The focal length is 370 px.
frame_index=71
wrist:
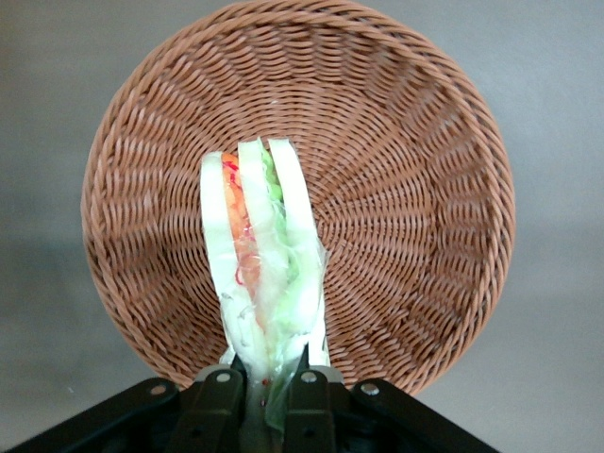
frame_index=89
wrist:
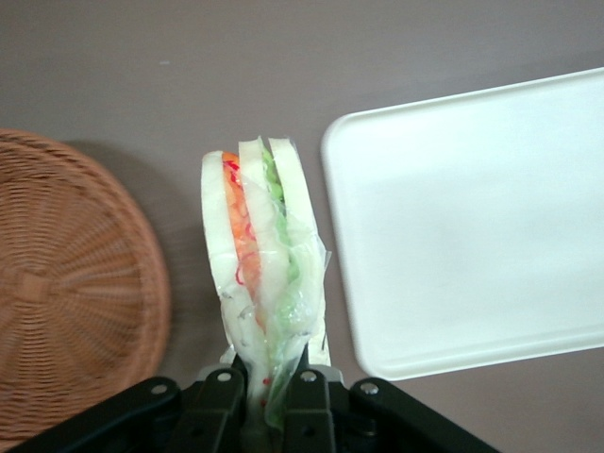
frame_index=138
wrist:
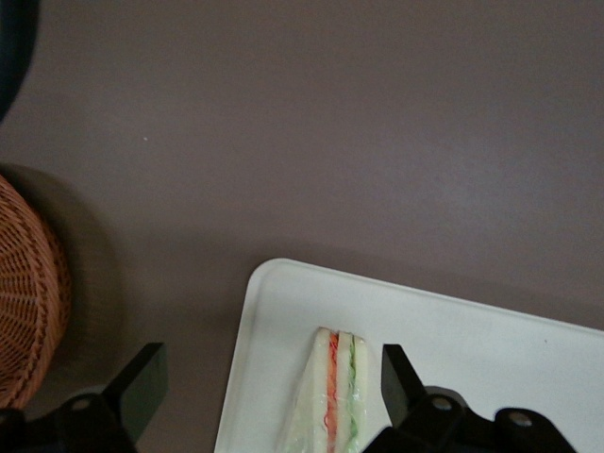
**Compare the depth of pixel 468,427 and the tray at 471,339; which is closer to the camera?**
Pixel 468,427

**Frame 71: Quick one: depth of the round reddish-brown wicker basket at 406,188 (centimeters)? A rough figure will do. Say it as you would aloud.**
Twenty-eight centimetres

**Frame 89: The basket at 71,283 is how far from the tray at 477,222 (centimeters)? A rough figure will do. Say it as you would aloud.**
Forty centimetres

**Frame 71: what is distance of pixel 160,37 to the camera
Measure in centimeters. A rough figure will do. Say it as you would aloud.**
Twenty-eight centimetres

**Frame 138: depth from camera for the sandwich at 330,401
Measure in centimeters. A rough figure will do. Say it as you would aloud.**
Thirty-five centimetres

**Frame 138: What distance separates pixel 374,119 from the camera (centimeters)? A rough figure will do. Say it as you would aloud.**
Thirty-four centimetres

